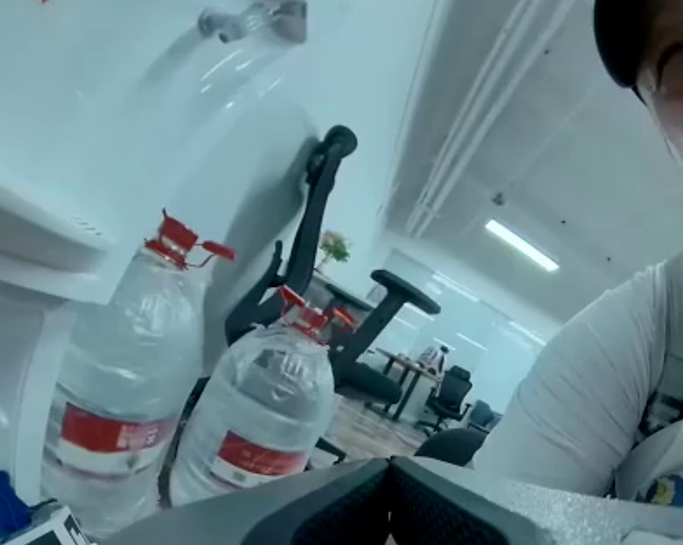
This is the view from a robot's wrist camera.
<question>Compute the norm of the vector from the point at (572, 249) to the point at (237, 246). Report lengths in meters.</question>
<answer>Best guess: 4.886 meters.</answer>
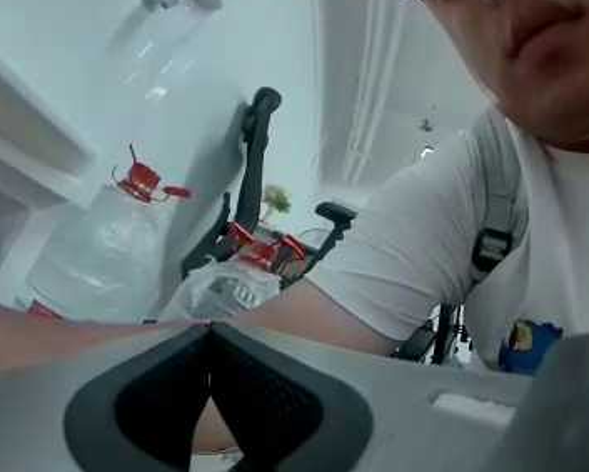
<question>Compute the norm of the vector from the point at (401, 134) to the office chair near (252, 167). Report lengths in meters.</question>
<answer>Best guess: 3.794 meters.</answer>
